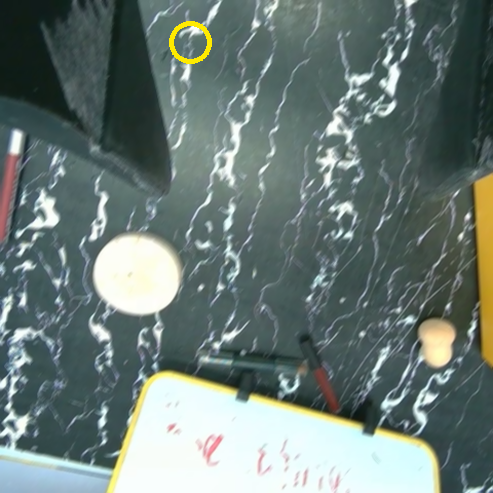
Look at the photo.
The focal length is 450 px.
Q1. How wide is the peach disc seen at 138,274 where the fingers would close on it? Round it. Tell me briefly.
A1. The peach disc seen at 138,274 is roughly 9 centimetres across.

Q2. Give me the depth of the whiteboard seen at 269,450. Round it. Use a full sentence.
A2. The camera's distance to the whiteboard seen at 269,450 comes out to 46 centimetres.

